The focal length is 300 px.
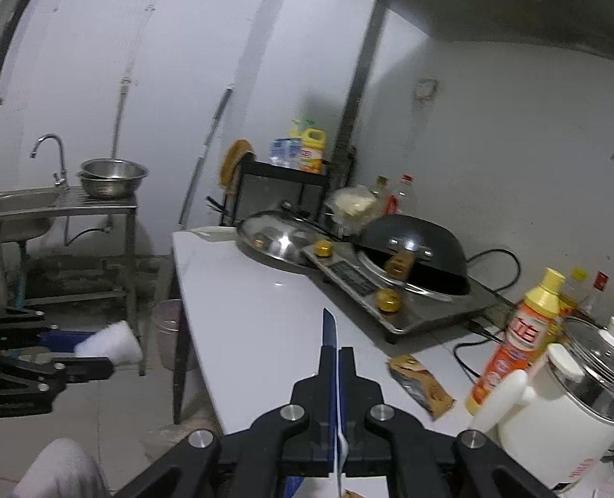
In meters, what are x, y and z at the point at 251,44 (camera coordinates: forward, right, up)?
(1.207, -0.305, 1.044)

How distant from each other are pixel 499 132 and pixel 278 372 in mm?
815

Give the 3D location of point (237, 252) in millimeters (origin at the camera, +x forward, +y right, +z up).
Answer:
(738, -179, -6)

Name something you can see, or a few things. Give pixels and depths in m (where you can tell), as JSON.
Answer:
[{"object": "white rice cooker", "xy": [564, 396], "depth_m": 0.193}, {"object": "blue card", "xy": [330, 334]}]

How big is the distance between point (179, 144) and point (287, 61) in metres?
0.698

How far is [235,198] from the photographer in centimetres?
101.1

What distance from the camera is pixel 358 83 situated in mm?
1072

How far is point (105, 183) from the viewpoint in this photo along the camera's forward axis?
2.723ft

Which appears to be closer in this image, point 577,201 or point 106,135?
point 577,201

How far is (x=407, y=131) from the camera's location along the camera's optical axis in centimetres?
96.1

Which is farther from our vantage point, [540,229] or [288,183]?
[288,183]

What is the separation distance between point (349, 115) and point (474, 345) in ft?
3.204

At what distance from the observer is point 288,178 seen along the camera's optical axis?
3.585 feet

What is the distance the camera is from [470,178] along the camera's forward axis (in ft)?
2.438

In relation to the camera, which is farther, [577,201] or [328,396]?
[577,201]

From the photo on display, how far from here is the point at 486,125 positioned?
685 mm

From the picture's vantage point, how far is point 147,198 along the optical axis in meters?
1.398

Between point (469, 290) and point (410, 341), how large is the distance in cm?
20.7
